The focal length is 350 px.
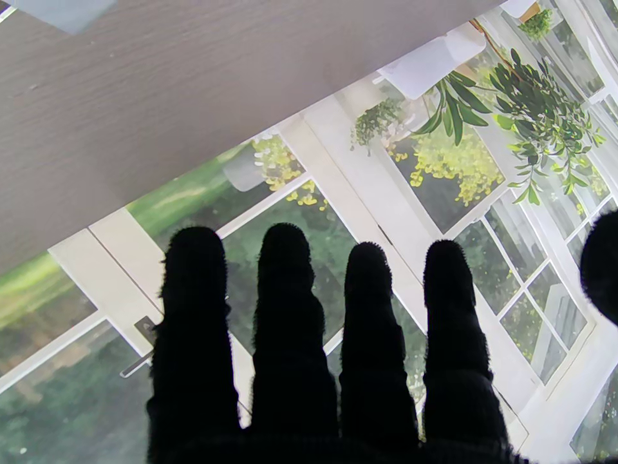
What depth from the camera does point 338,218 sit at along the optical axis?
0.511m

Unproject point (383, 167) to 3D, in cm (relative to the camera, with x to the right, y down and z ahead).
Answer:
(12.0, -10.2, 54.9)

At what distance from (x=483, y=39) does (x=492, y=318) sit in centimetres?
56.3

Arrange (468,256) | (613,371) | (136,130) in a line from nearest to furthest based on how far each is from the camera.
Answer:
(136,130), (468,256), (613,371)

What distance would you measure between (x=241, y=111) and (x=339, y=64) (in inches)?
5.82

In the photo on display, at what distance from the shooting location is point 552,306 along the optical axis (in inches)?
25.28

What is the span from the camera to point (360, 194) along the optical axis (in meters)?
0.528

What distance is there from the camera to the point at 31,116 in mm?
218

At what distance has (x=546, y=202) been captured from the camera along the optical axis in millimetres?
673

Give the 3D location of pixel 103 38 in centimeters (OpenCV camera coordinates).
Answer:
(-10.7, -10.2, 19.8)

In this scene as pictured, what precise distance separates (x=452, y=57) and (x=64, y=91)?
640mm

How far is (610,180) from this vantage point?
30.56 inches

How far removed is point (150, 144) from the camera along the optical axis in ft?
1.093

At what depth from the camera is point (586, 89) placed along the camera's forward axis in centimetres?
80.6

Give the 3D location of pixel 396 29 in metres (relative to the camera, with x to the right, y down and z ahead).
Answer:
(0.117, -0.270, 0.454)

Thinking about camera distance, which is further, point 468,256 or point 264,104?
point 468,256

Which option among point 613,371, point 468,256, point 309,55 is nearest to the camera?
point 309,55

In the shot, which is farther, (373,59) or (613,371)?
(613,371)

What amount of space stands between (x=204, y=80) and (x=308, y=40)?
0.112 metres

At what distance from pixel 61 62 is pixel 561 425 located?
2.837 feet

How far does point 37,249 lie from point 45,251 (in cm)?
2.5

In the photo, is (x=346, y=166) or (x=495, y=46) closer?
(x=346, y=166)

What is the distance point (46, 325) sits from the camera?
1.322 ft
